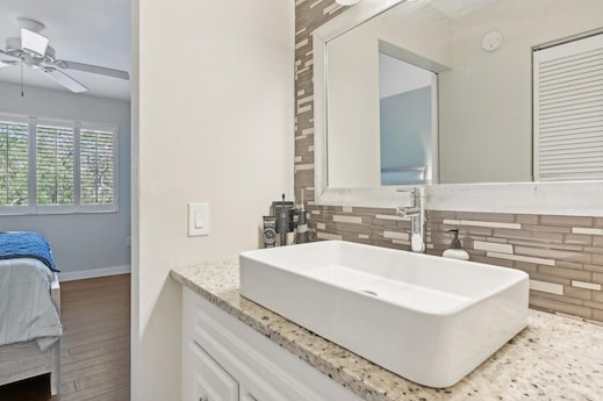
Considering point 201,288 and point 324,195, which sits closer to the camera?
point 201,288

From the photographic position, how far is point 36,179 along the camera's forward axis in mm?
4141

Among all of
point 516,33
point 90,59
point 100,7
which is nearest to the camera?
point 516,33

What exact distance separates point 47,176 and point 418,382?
5.02 m

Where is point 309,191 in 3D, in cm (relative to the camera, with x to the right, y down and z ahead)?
(4, -4, 147)

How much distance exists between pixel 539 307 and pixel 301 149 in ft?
3.35

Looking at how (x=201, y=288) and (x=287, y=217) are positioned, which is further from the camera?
(x=287, y=217)

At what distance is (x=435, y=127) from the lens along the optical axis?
1.05 metres

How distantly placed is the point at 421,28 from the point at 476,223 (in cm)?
65

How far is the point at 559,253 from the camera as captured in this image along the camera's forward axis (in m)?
0.77

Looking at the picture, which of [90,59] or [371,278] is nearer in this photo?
[371,278]

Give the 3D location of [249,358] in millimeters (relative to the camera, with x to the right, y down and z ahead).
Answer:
(-126, 379, 832)

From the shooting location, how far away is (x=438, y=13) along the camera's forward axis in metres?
1.02

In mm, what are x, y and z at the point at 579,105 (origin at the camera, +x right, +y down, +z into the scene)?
(637, -219, 761)

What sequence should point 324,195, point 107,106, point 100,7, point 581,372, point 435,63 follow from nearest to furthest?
1. point 581,372
2. point 435,63
3. point 324,195
4. point 100,7
5. point 107,106

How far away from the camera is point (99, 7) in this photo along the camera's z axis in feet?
7.86

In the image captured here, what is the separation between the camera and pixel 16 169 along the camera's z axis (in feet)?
13.2

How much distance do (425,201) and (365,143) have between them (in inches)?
14.5

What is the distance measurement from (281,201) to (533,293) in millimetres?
945

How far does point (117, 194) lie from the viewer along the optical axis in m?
4.74

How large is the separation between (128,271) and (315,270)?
182 inches

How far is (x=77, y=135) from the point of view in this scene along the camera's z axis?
4392 mm

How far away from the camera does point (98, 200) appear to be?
180 inches
